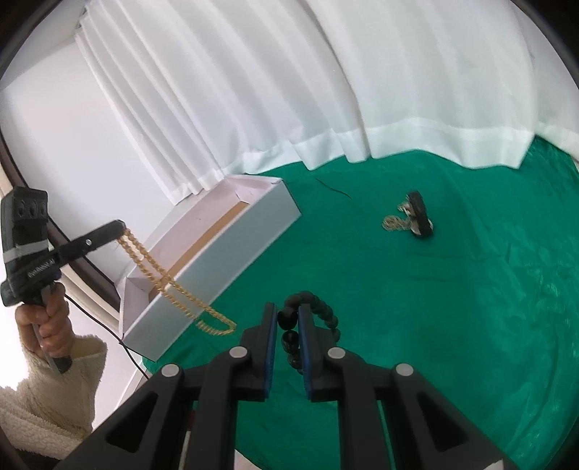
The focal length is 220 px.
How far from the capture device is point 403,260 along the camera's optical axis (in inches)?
11.25

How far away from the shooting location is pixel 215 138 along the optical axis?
0.721 meters

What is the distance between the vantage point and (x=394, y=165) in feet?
1.414

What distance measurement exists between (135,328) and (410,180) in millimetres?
607

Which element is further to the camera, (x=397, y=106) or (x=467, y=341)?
(x=397, y=106)

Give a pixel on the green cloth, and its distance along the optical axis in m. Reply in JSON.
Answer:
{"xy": [434, 307], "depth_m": 0.217}

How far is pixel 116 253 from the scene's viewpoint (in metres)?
0.995

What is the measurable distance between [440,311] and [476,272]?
0.077 metres

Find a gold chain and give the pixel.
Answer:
[174,286]

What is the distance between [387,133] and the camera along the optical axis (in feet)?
1.384

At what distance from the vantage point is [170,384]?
0.058 meters

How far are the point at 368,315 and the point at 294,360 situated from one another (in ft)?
0.564

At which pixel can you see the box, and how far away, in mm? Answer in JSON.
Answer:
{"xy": [217, 253], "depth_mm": 410}

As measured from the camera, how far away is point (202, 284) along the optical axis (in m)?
0.414

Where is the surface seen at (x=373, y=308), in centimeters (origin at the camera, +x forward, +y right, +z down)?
(26.7, 11.2, 7.5)

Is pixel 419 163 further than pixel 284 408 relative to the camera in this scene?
Yes

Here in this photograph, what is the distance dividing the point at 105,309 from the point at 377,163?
3.981 ft

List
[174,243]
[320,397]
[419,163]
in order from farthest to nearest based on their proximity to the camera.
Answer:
[174,243]
[419,163]
[320,397]

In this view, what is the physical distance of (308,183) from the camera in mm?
548

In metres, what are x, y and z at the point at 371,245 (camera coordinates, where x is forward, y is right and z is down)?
(0.328, 0.131, -0.007)
